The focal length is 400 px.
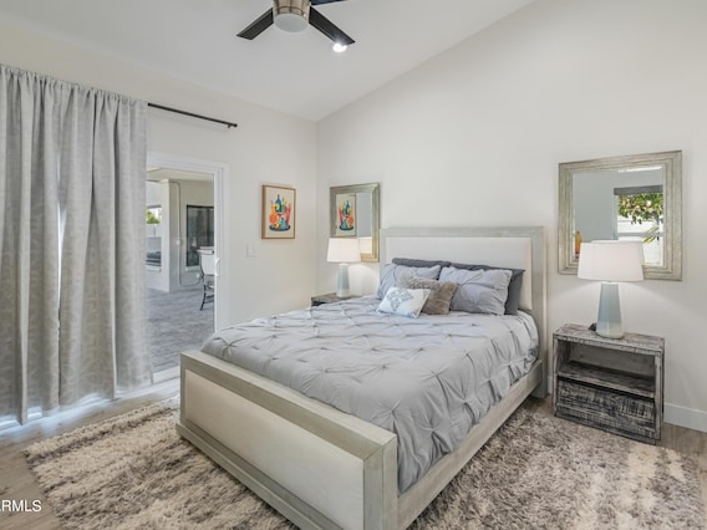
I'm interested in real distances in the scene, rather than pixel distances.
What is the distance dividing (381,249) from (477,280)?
132 centimetres

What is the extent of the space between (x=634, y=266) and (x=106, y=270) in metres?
3.64

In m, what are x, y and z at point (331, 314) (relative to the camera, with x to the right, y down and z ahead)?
(-0.17, 0.37, 3.01)

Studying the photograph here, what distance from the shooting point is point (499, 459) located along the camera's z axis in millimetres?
2232

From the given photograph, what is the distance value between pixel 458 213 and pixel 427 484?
255 centimetres

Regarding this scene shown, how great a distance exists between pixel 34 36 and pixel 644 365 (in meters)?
4.79

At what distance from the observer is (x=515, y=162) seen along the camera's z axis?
3365 mm

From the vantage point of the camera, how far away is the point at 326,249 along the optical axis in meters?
4.79

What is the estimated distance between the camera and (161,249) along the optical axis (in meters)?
3.92

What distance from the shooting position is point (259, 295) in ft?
13.9

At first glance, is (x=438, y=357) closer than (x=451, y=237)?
Yes

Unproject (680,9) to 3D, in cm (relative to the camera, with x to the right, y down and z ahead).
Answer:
(218, -170, 265)

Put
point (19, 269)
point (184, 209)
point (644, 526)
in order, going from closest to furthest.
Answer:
point (644, 526)
point (19, 269)
point (184, 209)

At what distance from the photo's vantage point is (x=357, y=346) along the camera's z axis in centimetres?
213

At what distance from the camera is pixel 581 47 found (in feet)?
9.91

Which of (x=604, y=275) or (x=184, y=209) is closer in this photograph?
(x=604, y=275)

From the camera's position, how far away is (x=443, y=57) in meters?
3.77

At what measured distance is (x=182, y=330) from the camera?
435 cm

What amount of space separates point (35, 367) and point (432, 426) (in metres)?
2.73

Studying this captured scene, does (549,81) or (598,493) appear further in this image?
(549,81)

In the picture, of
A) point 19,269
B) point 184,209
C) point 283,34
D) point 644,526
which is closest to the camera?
point 644,526

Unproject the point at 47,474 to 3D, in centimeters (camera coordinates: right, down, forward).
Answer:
(-164, 113, 211)

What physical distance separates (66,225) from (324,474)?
2.49 m
